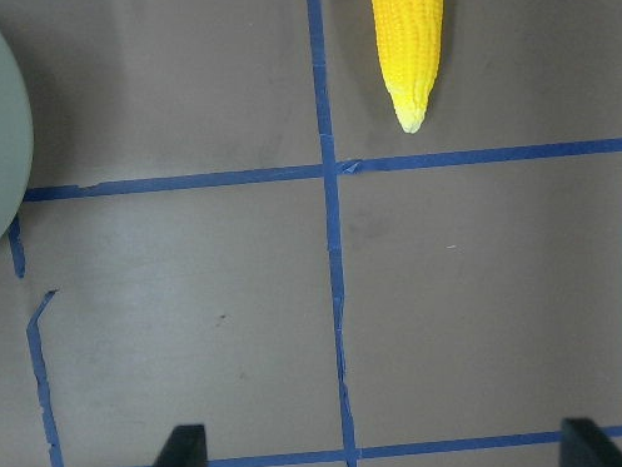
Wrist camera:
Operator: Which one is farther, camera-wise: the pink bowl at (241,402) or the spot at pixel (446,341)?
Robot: not visible
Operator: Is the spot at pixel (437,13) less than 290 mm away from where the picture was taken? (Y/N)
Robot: N
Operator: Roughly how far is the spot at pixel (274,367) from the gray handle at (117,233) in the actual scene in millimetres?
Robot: not visible
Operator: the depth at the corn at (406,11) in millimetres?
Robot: 368 mm
